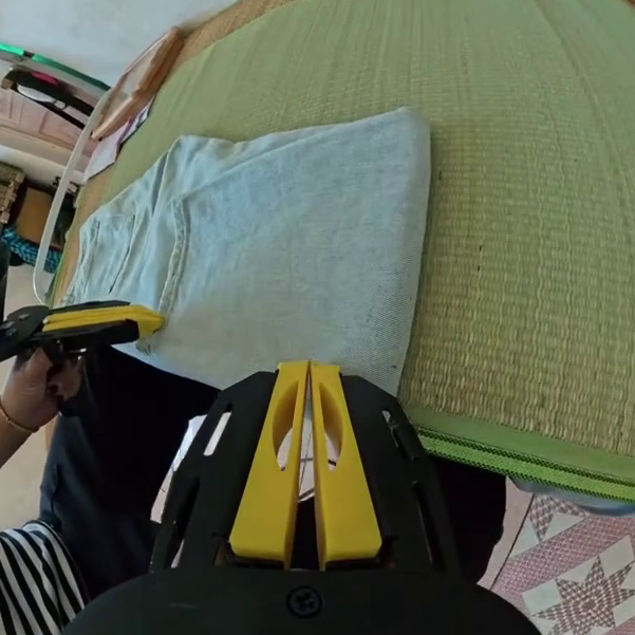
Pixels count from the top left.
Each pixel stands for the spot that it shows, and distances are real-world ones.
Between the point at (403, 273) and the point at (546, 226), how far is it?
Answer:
Estimated: 12.3 centimeters.
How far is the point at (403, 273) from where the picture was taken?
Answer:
About 23.8 centimeters from the camera.
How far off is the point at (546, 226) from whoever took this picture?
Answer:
18.7 centimeters or so.
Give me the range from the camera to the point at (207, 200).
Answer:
The point at (207, 200) sits about 39.3 centimeters away.
